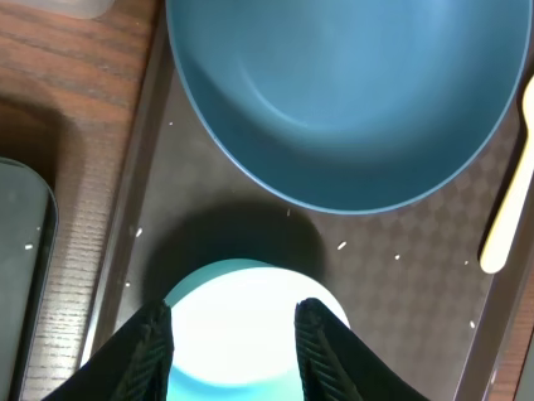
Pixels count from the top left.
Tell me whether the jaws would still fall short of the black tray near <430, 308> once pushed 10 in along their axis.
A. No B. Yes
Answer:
A
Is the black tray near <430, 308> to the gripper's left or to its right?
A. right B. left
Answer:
A
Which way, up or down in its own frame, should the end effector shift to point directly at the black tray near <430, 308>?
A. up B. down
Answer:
B
